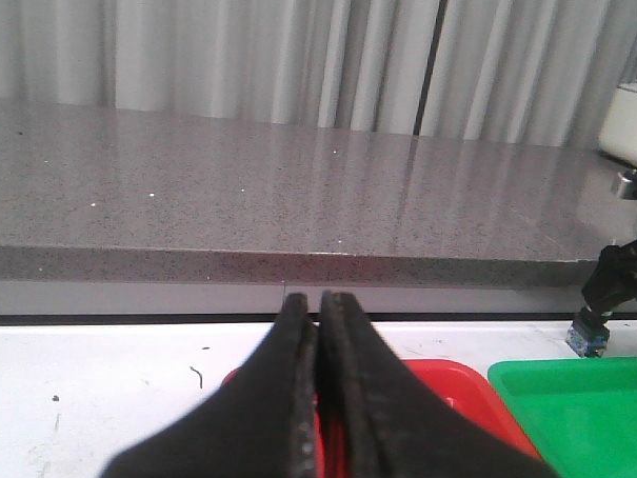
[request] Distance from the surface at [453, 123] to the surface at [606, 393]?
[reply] approx. 848 mm
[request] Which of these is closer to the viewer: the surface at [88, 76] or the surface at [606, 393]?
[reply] the surface at [606, 393]
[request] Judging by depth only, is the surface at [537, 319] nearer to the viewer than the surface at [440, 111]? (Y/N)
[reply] Y
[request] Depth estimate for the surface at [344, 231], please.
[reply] approx. 666 mm
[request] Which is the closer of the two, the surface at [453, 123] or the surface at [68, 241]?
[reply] the surface at [68, 241]
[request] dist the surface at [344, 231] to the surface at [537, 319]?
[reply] approx. 291 mm
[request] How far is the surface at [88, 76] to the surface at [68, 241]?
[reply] approx. 689 mm
